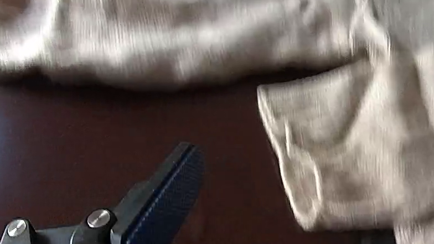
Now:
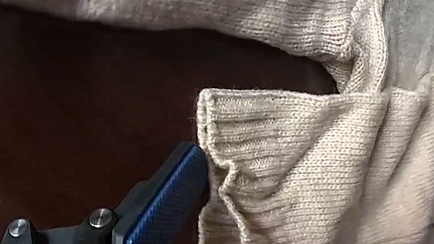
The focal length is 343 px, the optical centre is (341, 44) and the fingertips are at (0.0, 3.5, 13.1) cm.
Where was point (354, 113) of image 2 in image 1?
[377, 76]
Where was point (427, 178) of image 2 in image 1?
out of view
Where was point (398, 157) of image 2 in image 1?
out of view
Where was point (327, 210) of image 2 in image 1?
[387, 146]
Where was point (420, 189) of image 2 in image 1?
out of view
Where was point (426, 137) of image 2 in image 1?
out of view
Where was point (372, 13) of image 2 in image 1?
[366, 23]
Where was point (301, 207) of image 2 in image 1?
[366, 150]
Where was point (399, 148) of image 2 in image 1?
out of view
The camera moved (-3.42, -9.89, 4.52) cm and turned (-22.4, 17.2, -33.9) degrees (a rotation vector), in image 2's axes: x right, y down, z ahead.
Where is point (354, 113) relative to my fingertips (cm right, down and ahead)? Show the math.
In image 1: (377, 76)
Lens distortion: small
Without the rotation = (377, 76) rotated by (22.4, -17.2, 33.9) degrees = (293, -70)
Disparity in y = -70 - 113 = -183 px
Pixels from centre = -70 - 44 = -114 px
Depth = (focal length * move down - pixels from centre * move ahead) / disparity = (343 * (-9.89) - (-114) * 4.52) / (-183) = (-3392.27 - (-515.28)) / (-183) = -2876.99 / (-183) = 15.7 cm
Right of the camera = (x - centre x) * depth / focal length = (354 - 341) * 15.7 / 343 = 0.6 cm
Down from the camera = (y - centre y) * depth / focal length = (113 - 44) * 15.7 / 343 = 3.2 cm
Offset = (right, down, depth) - fingertips = (0.6, 3.2, 15.7) - (0.0, 3.5, 13.1) = (0.6, -0.3, 2.6) cm
Would closing now pinch that exact spot? no
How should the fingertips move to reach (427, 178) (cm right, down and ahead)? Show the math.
In image 1: out of view, so can't triangulate
Depth ~ 19.5 cm
Right of the camera ~ 5.3 cm
Down from the camera ~ 8.3 cm
Offset = (right, down, depth) - fingertips = (5.3, 8.3, 19.5) - (0.0, 3.5, 13.1) = (5.3, 4.8, 6.4) cm
Would closing now pinch that exact spot? no
